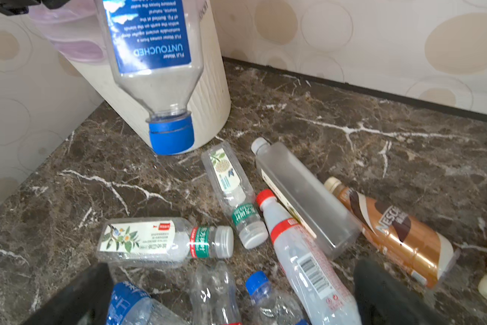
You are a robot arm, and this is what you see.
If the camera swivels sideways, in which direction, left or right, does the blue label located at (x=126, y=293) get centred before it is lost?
left
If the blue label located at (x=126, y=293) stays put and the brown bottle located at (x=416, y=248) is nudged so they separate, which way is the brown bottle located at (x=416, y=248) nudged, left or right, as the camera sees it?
right
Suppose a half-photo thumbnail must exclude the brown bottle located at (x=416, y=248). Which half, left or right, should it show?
left
